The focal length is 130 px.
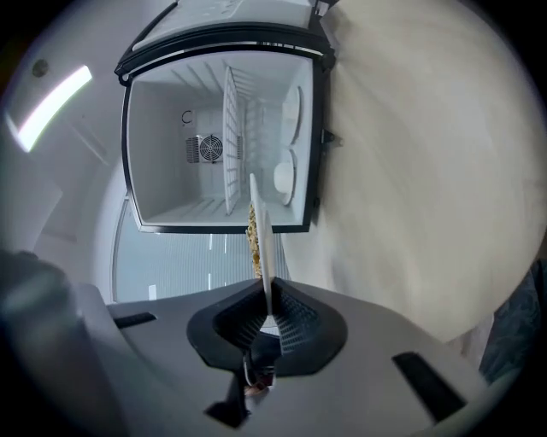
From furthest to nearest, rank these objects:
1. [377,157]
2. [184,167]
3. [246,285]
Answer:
1. [184,167]
2. [377,157]
3. [246,285]

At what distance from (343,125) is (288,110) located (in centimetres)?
13.8

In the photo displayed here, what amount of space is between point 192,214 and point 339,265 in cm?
37.3

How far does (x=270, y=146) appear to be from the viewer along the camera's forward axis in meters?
0.412

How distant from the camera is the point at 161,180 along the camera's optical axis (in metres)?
0.308

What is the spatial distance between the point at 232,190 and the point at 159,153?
10.01 inches

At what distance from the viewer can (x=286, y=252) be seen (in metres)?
0.689

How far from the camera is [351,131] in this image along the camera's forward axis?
179 mm

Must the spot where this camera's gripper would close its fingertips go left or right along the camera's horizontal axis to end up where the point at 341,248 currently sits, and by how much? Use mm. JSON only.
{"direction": "right", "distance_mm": 142}

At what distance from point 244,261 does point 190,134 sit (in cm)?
86.8

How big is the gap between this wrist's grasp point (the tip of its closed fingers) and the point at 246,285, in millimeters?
20

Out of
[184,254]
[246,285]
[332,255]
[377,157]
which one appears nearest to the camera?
[246,285]

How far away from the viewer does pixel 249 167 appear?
17.10 inches

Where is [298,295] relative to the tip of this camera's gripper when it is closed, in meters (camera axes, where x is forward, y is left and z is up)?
(-0.029, -0.023, 0.001)

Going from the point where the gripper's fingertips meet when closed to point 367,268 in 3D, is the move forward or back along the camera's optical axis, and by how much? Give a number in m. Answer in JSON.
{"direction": "forward", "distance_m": 0.062}

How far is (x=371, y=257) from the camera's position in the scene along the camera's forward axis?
16.4 centimetres

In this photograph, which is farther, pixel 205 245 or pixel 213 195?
pixel 205 245

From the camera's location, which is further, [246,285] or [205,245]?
[205,245]

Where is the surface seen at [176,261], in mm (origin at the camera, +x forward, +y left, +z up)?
(873, 787, -358)

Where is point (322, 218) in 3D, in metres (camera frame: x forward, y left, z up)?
(0.306, -0.120, -0.004)

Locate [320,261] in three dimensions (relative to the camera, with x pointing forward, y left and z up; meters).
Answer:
(0.318, -0.124, -0.116)

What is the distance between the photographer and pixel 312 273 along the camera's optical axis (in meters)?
0.369

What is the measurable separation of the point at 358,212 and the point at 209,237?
1032 mm

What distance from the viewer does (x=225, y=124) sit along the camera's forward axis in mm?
231

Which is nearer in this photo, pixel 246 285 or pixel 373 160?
pixel 246 285

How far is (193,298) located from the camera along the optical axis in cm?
6.4

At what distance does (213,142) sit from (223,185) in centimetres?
15.5
